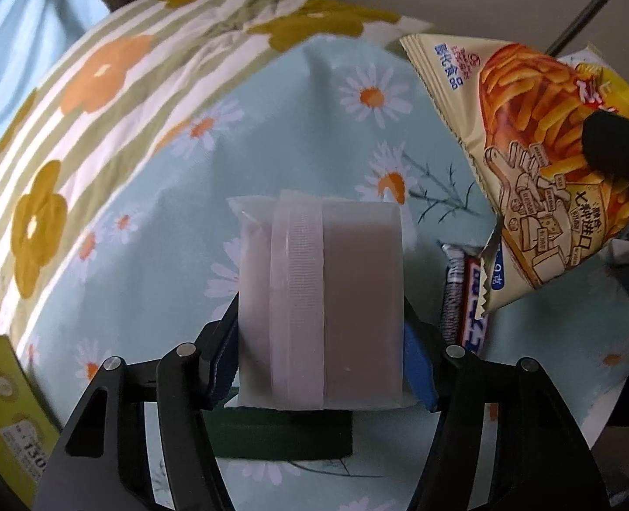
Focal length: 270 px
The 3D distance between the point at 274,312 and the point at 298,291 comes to 11 mm.
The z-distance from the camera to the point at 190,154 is 160 mm.
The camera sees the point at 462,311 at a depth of 126 mm.
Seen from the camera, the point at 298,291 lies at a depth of 88 mm.
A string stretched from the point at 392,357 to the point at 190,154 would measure 169 mm.
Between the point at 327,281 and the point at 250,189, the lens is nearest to the point at 327,281.
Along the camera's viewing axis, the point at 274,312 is 89 mm out.
